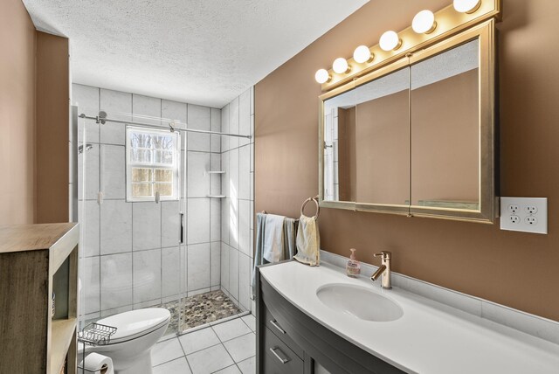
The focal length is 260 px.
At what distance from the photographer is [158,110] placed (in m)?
3.00

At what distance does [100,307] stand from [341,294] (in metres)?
2.07

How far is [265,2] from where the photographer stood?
1.46 meters

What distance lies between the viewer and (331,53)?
5.46 feet

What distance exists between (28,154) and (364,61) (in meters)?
2.08

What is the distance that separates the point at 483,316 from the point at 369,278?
506 millimetres

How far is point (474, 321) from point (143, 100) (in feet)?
10.9

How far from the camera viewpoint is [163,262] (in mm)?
2504

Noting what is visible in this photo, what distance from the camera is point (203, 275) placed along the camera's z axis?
127 inches

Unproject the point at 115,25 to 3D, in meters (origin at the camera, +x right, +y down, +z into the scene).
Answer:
(-1.06, -1.04, 1.67)

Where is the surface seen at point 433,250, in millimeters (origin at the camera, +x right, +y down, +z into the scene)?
(672, 276, 1125)

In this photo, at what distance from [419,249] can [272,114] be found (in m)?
1.61

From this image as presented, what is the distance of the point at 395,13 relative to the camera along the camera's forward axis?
1280 millimetres

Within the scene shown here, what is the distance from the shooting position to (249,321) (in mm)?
2592

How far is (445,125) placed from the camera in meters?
1.06

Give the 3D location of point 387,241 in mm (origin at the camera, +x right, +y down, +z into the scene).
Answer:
(549, 278, 1314)

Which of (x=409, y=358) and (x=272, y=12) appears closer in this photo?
(x=409, y=358)

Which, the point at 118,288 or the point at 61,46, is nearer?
the point at 61,46

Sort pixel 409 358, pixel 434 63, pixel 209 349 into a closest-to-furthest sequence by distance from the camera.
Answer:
pixel 409 358 < pixel 434 63 < pixel 209 349

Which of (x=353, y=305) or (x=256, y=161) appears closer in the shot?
(x=353, y=305)

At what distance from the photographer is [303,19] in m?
1.59

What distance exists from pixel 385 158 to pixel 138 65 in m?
2.14

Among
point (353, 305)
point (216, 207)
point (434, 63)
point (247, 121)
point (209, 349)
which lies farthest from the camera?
point (216, 207)
